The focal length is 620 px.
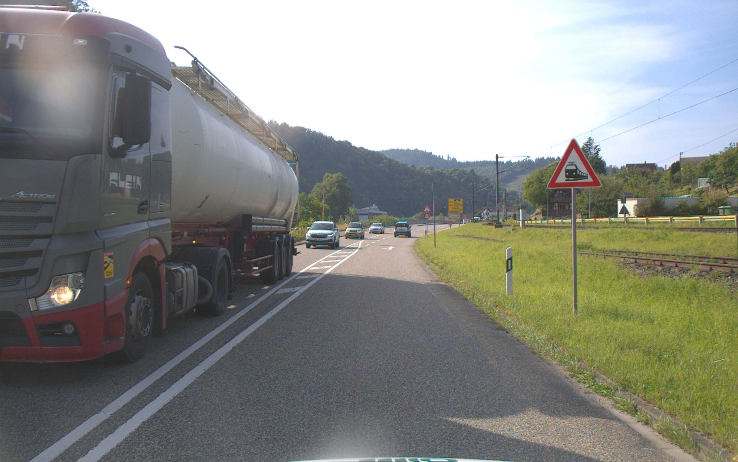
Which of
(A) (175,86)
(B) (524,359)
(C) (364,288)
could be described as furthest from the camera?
(C) (364,288)

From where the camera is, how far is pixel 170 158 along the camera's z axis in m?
7.75

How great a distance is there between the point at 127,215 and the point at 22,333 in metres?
1.55

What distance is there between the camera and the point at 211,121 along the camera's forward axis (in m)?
10.0

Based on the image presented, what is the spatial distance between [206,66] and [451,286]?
8.43 m

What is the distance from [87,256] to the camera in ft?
20.9

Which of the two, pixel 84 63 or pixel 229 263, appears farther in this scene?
pixel 229 263

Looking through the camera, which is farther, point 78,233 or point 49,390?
point 78,233

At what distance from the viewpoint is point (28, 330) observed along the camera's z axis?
6414mm

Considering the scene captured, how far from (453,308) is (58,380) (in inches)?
280

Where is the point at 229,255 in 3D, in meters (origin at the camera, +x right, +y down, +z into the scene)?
(-2.58, 0.48, 11.00)

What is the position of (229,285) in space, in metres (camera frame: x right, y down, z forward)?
(-2.61, 0.99, 11.15)

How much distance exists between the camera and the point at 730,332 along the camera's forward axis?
7.72 meters

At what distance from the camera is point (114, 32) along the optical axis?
278 inches

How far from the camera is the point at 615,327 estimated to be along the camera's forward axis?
782cm

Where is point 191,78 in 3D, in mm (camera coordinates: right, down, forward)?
(-2961, -2280, 10003)

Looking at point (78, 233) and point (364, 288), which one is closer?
point (78, 233)

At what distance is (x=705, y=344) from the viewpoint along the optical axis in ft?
21.7

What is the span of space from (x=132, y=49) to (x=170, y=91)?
57 centimetres

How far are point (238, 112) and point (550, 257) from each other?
421 inches

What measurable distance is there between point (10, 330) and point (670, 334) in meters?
7.40

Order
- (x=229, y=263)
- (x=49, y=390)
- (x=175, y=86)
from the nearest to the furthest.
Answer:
1. (x=49, y=390)
2. (x=175, y=86)
3. (x=229, y=263)

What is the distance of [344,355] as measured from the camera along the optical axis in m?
7.31
